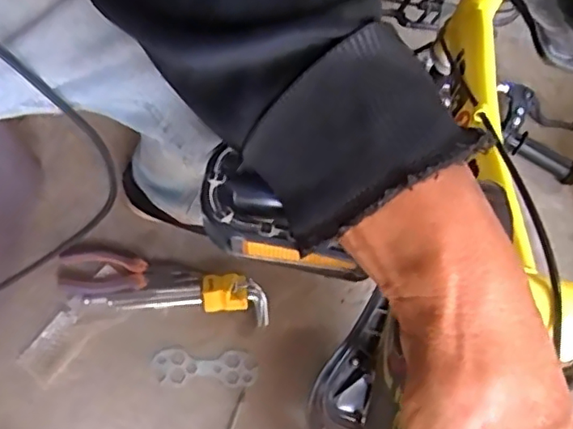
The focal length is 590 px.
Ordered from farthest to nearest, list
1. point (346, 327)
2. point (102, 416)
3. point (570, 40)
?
point (346, 327)
point (102, 416)
point (570, 40)

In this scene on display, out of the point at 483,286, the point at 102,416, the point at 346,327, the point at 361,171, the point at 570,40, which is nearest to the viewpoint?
the point at 483,286

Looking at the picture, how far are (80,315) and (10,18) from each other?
448 millimetres

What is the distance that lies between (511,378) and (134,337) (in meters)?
0.586

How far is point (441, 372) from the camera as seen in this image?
182 millimetres

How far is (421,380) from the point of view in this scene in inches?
7.40

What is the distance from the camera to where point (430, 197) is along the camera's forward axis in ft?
0.637

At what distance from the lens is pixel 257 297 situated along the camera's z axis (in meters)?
0.707

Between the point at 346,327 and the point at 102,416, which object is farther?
the point at 346,327

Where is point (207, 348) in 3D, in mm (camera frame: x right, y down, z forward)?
(-96, 163, 700)

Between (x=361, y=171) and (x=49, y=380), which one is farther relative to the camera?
(x=49, y=380)

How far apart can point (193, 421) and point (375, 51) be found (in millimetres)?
575

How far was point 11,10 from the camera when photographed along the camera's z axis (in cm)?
32.8

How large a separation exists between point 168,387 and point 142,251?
172 mm

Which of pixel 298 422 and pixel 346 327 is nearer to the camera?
pixel 298 422

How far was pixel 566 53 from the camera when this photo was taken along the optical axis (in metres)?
0.408

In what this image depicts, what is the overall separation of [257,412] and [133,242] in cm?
26.1

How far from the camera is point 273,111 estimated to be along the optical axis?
22.5 centimetres

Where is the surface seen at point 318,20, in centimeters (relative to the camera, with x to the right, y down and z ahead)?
(1.1, -6.6, 21.0)

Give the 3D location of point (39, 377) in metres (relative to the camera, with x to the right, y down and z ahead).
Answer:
(-0.294, 0.194, 0.680)

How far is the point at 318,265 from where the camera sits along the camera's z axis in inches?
10.17

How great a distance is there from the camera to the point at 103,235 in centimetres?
72.9

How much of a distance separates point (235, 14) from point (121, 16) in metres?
0.065
